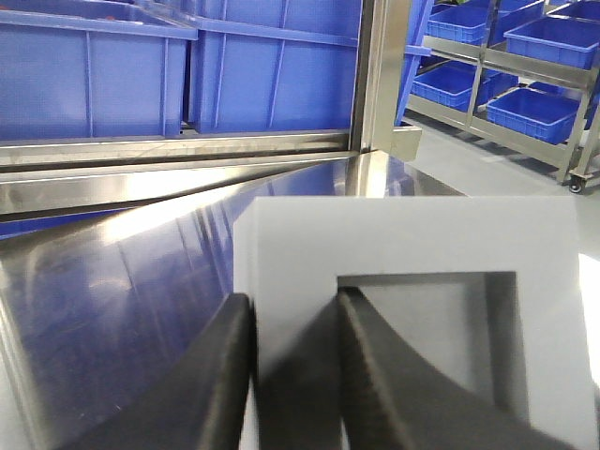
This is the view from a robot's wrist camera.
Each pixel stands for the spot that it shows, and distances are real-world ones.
Can you measure pixel column 191, row 267 to pixel column 547, row 240? Answer in a sentence.
The vector from pixel column 191, row 267 to pixel column 547, row 240 has a length of 41.0 cm.

Can you measure pixel column 429, row 286 to pixel column 275, row 204? Answer in a sentence.
The vector from pixel column 429, row 286 to pixel column 275, row 204 has a length of 5.1 cm.

Can you measure pixel column 526, row 170 to pixel column 494, row 52? Answer in a sentence.
The vector from pixel column 526, row 170 to pixel column 494, row 52 has a length of 70.7 cm.

Compute the depth of pixel column 526, row 170 in camera coordinates. Answer in a sentence.
Pixel column 526, row 170 appears at a camera distance of 266.7 cm.

30 cm: is pixel column 429, row 286 farther than that from the camera?
no

How far into the scene is pixel column 547, row 240, counting from the camera? Answer in a sentence.
From where the picture was taken, pixel column 547, row 240 is about 12.8 cm away.

From the camera, how far is pixel column 41, row 89? Answer in a sentence.
The depth at pixel column 41, row 89 is 58.5 cm.

How far away does pixel column 275, row 204 sit from the point where this was shot? Answer in a sentence.
Pixel column 275, row 204 lies at roughly 11.7 cm from the camera.

